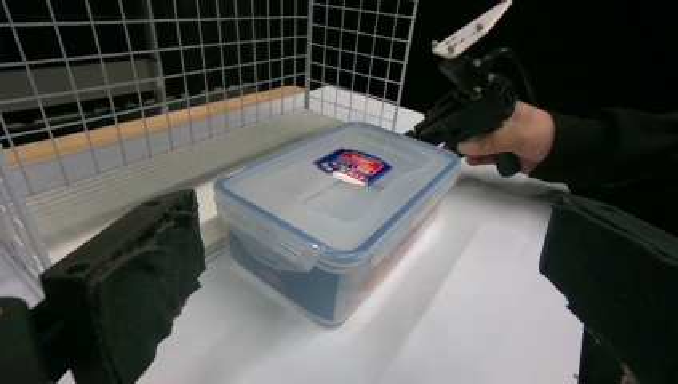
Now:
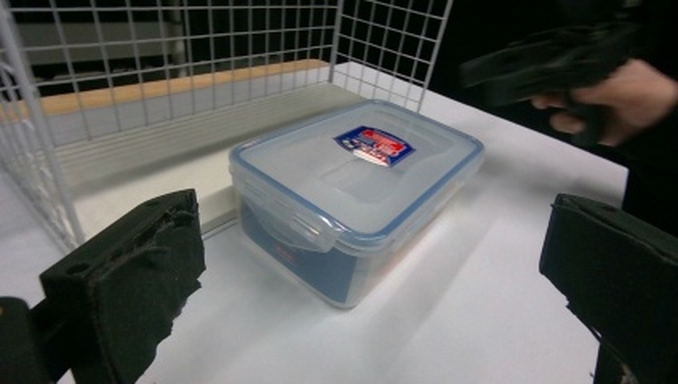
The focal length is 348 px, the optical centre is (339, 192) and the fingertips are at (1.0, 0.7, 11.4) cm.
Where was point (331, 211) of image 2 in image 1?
[312, 233]
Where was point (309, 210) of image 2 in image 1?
[290, 233]
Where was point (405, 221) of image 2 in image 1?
[382, 236]
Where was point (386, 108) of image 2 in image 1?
[363, 129]
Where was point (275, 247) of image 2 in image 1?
[263, 270]
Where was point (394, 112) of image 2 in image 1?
[371, 133]
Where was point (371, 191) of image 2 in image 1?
[350, 210]
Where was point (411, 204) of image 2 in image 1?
[389, 220]
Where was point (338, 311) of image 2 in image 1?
[327, 328]
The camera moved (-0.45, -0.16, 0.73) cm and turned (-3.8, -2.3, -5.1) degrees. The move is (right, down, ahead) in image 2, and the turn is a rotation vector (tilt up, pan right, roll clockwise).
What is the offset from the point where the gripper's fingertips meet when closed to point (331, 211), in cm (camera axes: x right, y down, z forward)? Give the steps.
Match in image 1: (312, 233)
Lens distortion: small
Corrected for the turn = (312, 233) rotated by (3.8, 2.3, 5.1) degrees = (324, 208)
Disparity in x = 324 - 331 = -7 px, too small to triangulate
Depth ≈ 19.3 cm
Right of the camera = (x - centre x) * depth / focal length = (331 - 339) * 19.3 / 348 = -0.4 cm
Down from the camera = (y - centre y) * depth / focal length = (211 - 192) * 19.3 / 348 = 1.1 cm
From the fingertips = (right, down, depth) - fingertips = (-0.4, 1.1, 19.3) - (1.0, 0.7, 11.4) = (-1.4, 0.4, 7.9) cm
If I closed now, would that point be between the fingertips? no
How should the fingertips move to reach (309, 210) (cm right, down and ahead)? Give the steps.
Match in image 1: (290, 233)
Lens distortion: small
Corrected for the turn = (290, 233) rotated by (3.8, 2.3, 5.1) degrees = (302, 206)
Disparity in x = 302 - 309 = -7 px, too small to triangulate
Depth ≈ 19.2 cm
Right of the camera = (x - centre x) * depth / focal length = (309 - 339) * 19.2 / 348 = -1.7 cm
Down from the camera = (y - centre y) * depth / focal length = (210 - 192) * 19.2 / 348 = 1.0 cm
From the fingertips = (right, down, depth) - fingertips = (-1.7, 1.0, 19.2) - (1.0, 0.7, 11.4) = (-2.7, 0.3, 7.8) cm
If I closed now, would that point be between the fingertips? no
